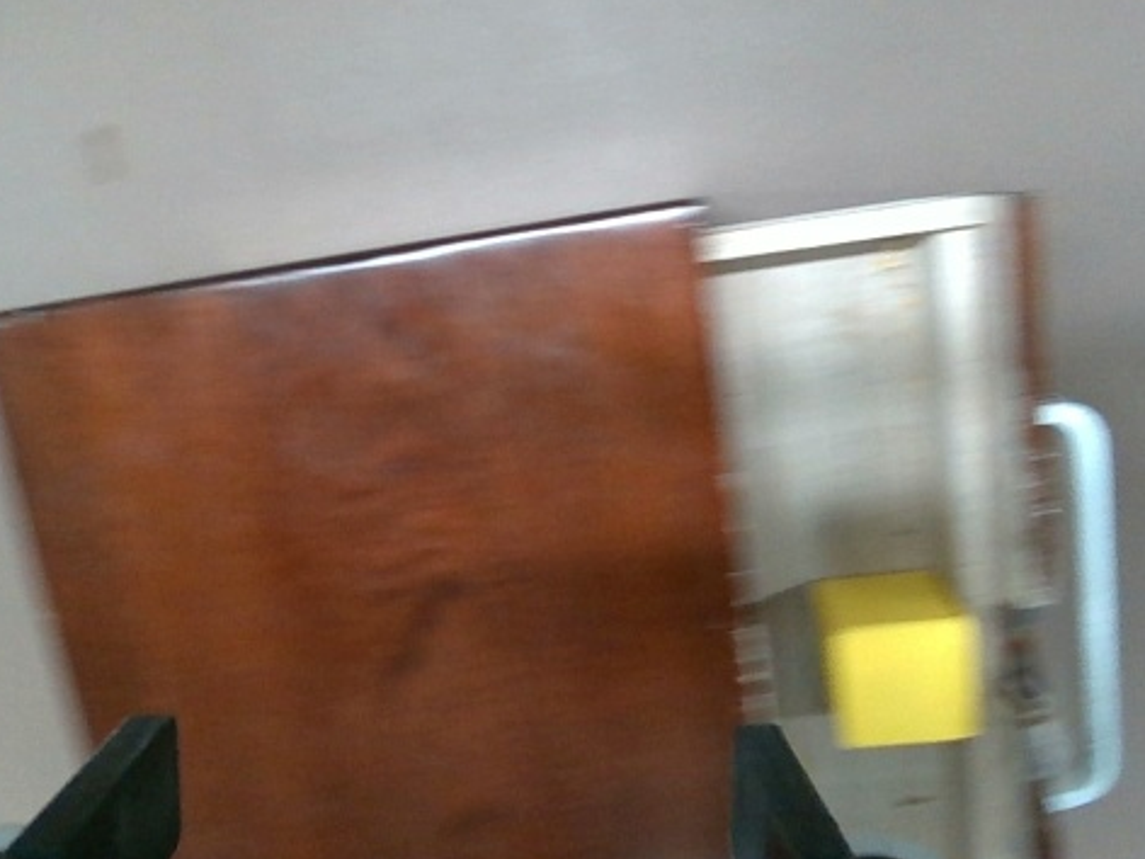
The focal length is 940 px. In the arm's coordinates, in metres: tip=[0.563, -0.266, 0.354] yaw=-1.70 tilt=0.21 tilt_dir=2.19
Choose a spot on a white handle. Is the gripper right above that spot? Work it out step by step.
White handle: pixel (1083, 430)
Going straight down, the gripper lands at: (556, 471)
Error right in the picture ≈ 0.197 m
Error up in the picture ≈ -0.009 m (measured in the arm's xy plane; from this camera angle, the point appears above the landing spot)
Picture right, in the arm's axes = (cos(yaw), sin(yaw)) = (cos(-1.70), sin(-1.70)) = (-0.129, -0.992)
Picture up, in the arm's axes = (-sin(yaw), cos(yaw)) = (0.992, -0.129)
Move = error right * picture right + error up * picture up = 0.197 * (-0.129, -0.992) + (-0.009) * (0.992, -0.129) = (-0.034, -0.194) m
New position = tip + move = (0.563, -0.266) + (-0.034, -0.194) = (0.529, -0.460) m
Distance to move = sqrt((-0.034)^2 + (-0.194)^2) = 0.197 m
Lined up (within 0.02 m)? 0.197 >= 0.02, so no
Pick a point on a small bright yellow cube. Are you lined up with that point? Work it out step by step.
Small bright yellow cube: pixel (901, 636)
Going straight down, the gripper lands at: (556, 471)
Error right in the picture ≈ 0.122 m
Error up in the picture ≈ -0.074 m
Picture right, in the arm's axes = (cos(yaw), sin(yaw)) = (cos(-1.70), sin(-1.70)) = (-0.129, -0.992)
Picture up, in the arm's axes = (-sin(yaw), cos(yaw)) = (0.992, -0.129)
Move = error right * picture right + error up * picture up = 0.122 * (-0.129, -0.992) + (-0.074) * (0.992, -0.129) = (-0.089, -0.111) m
New position = tip + move = (0.563, -0.266) + (-0.089, -0.111) = (0.474, -0.377) m
Distance to move = sqrt((-0.089)^2 + (-0.111)^2) = 0.142 m
Lined up (within 0.02 m)? 0.142 >= 0.02, so no
